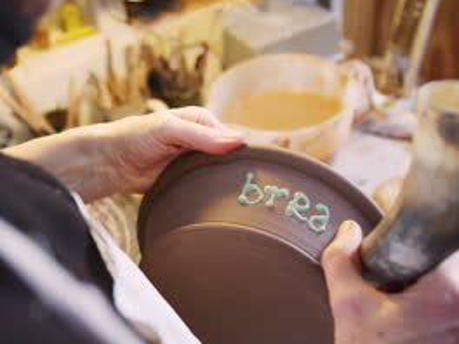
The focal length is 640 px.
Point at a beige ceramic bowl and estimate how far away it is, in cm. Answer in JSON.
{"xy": [291, 80], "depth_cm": 80.1}
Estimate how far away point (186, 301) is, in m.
0.54
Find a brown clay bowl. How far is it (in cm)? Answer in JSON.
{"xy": [251, 259], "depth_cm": 49.9}
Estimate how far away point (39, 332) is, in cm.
29.6
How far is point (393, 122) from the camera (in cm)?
91.5
